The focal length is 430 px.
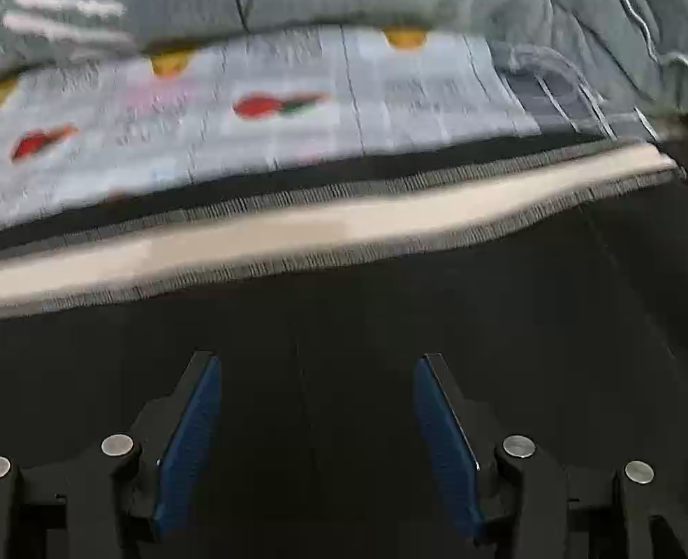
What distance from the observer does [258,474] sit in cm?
15.4

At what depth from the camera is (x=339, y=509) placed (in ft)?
0.477

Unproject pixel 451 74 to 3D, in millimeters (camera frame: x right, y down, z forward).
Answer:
(100, -184, 351)

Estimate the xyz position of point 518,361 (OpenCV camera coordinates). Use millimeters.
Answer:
(75, 36, 171)

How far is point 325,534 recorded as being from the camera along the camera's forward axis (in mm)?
140

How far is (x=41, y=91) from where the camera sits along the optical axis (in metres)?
0.362

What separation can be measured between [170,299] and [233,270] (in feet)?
0.117

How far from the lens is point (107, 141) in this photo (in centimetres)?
31.3

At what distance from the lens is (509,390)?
0.165 m

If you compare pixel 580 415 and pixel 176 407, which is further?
pixel 580 415

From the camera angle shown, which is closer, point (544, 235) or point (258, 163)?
point (544, 235)

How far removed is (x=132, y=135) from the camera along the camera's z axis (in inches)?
12.39

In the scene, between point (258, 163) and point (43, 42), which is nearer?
point (258, 163)

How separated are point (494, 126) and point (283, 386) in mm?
248

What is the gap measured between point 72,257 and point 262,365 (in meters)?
0.134

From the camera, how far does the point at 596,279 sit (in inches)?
7.32

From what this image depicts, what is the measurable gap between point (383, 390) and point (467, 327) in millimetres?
46

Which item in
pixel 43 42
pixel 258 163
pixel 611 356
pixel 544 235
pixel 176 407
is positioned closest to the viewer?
pixel 176 407

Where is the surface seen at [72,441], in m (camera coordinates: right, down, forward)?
(-0.121, 0.076, 0.157)

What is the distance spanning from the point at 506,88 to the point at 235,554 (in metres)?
0.394

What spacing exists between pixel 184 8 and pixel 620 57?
42.9cm

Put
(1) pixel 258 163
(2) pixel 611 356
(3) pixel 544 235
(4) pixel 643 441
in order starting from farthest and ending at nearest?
(1) pixel 258 163 > (3) pixel 544 235 > (2) pixel 611 356 > (4) pixel 643 441

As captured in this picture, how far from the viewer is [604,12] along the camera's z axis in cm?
30.7
